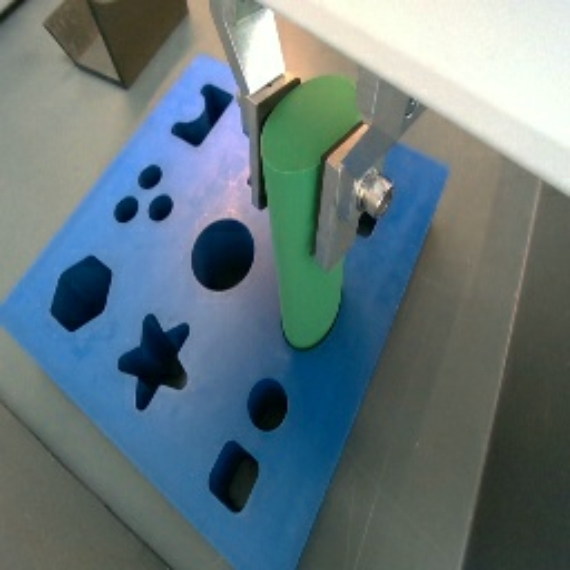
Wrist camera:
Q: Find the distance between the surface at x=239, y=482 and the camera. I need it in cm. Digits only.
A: 22.6
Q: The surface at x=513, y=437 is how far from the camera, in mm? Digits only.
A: 207
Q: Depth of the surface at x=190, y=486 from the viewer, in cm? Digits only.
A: 18.3
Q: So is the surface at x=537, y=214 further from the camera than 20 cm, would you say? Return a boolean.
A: True
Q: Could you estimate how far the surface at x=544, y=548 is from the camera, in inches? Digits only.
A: 6.4
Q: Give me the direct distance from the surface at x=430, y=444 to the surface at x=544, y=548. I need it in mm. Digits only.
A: 71
